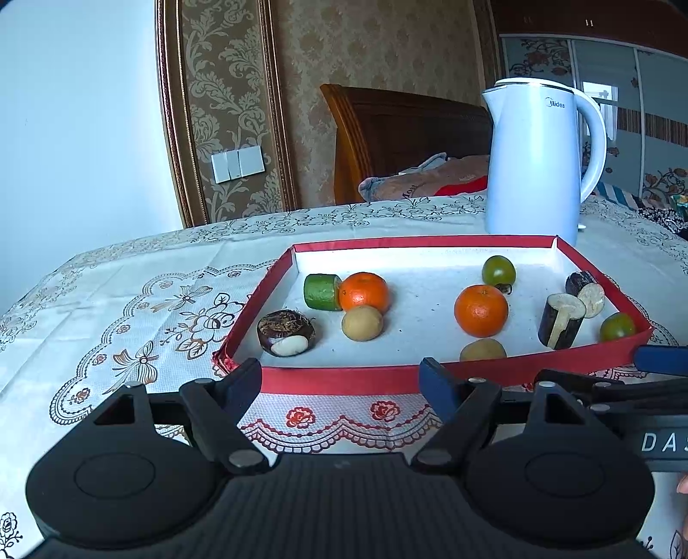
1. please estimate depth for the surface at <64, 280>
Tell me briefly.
Estimated at 47.0 centimetres.
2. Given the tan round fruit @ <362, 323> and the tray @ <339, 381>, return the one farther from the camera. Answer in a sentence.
The tan round fruit lies farther out.
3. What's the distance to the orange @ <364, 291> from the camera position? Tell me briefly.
Roughly 26.3 centimetres from the viewpoint.
